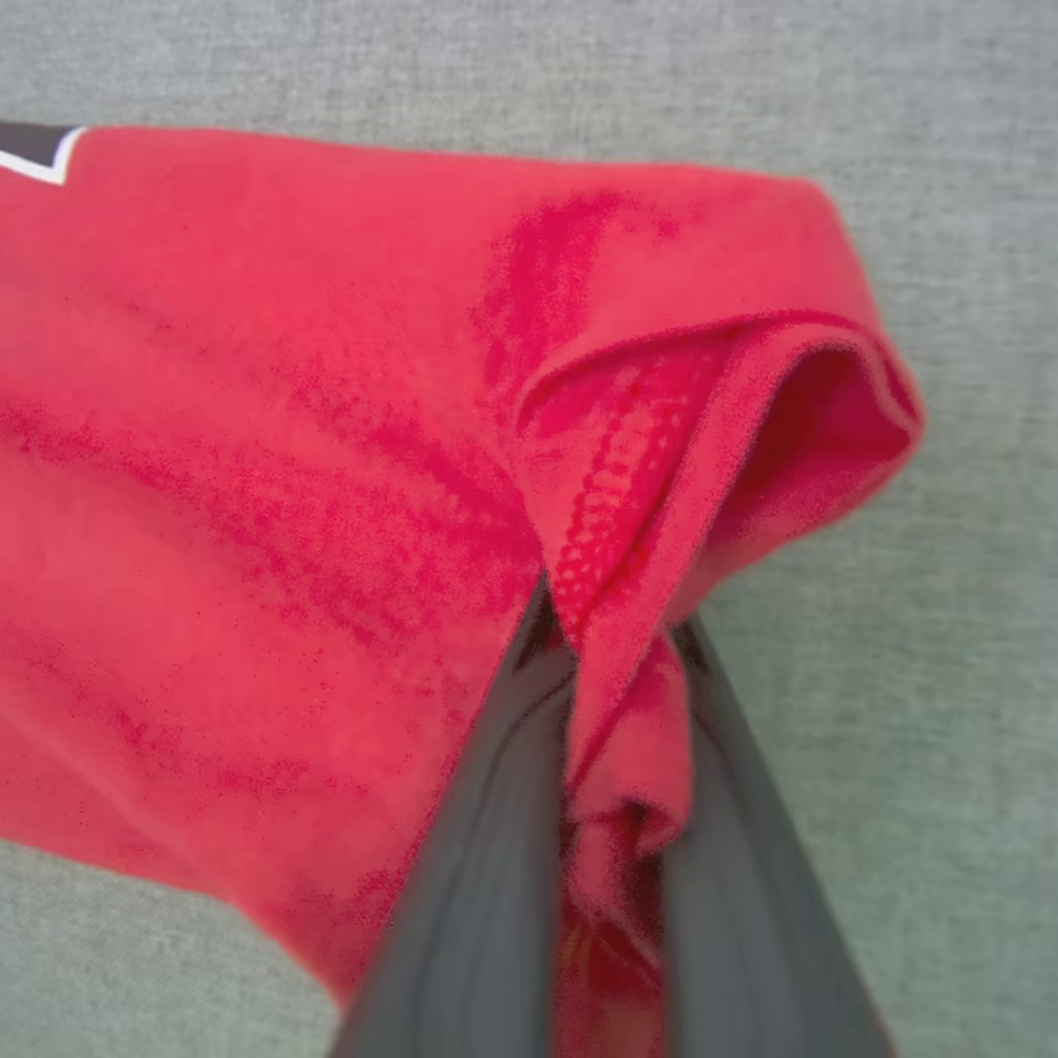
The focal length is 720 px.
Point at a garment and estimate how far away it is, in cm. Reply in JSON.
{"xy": [108, 443], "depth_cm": 12.6}
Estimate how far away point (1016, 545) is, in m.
0.10
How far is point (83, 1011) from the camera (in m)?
0.13
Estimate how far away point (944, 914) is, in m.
0.10
